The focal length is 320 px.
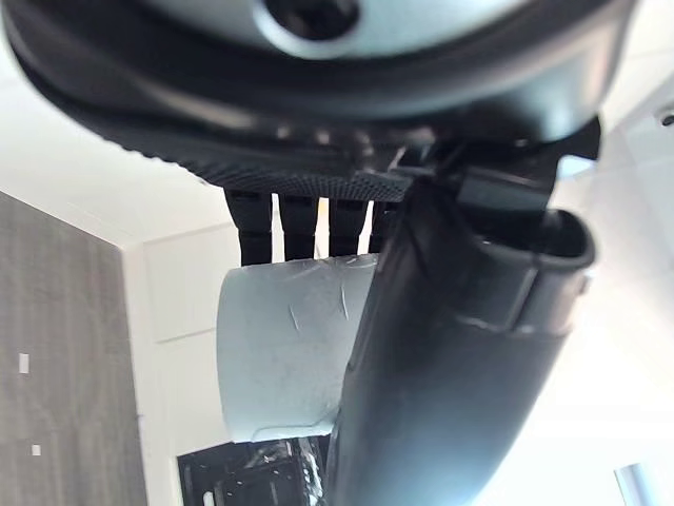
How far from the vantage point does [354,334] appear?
0.11 meters

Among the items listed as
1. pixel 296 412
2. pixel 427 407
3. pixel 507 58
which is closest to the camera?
pixel 507 58

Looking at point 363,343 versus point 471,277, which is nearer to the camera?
point 471,277

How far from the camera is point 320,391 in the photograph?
10.6 centimetres

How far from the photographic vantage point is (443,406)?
0.204 feet

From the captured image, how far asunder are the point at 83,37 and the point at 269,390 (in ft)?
0.32

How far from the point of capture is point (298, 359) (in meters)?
0.11

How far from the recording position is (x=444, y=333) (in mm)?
57

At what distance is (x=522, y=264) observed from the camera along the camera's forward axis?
5.0 cm

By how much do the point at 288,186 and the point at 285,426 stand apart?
3.03 inches

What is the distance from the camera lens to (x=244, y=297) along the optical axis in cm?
11.8

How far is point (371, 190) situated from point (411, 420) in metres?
0.06

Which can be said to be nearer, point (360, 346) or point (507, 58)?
point (507, 58)

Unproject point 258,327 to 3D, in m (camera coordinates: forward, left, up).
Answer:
(0.113, 0.033, -0.022)

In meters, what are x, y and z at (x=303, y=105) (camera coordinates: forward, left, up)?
(0.048, 0.007, 0.024)

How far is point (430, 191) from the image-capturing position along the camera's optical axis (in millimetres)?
57

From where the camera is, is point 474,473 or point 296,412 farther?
point 296,412

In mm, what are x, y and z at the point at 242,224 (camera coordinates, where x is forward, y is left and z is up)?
(131, 44, 17)

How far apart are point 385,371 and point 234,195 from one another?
3.34 inches

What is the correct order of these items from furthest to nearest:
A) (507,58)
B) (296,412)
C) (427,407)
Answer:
(296,412) > (427,407) > (507,58)

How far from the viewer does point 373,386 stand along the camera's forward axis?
6.9cm

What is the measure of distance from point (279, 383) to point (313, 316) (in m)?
0.02
